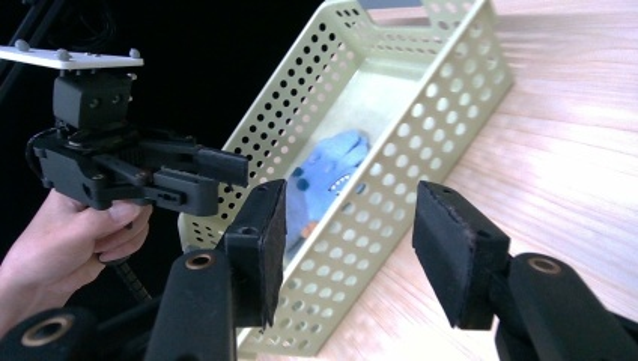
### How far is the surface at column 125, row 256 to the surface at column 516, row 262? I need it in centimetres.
About 29.0 centimetres.

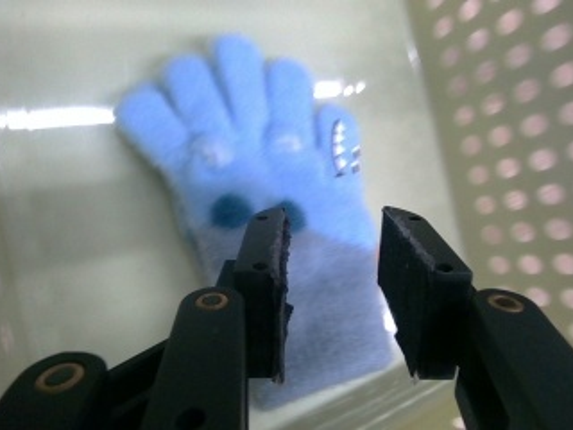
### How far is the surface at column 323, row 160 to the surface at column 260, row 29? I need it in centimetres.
About 6.9 centimetres.

